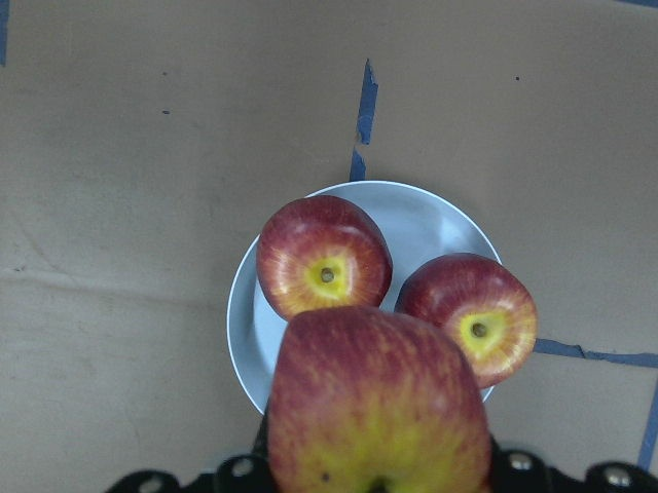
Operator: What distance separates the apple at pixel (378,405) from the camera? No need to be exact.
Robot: around 106 mm
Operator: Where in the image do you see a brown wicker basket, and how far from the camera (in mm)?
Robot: The camera can't see the brown wicker basket from here.
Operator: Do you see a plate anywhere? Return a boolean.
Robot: true
